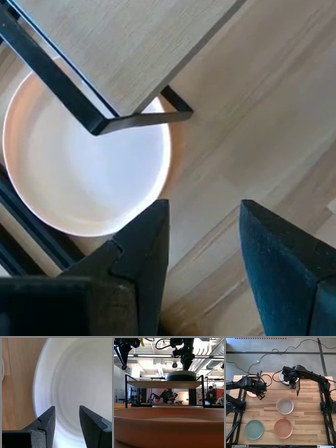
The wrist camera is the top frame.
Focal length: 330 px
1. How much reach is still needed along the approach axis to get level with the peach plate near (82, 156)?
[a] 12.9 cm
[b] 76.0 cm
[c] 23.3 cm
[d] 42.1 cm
c
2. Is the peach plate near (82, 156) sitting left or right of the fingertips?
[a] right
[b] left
b
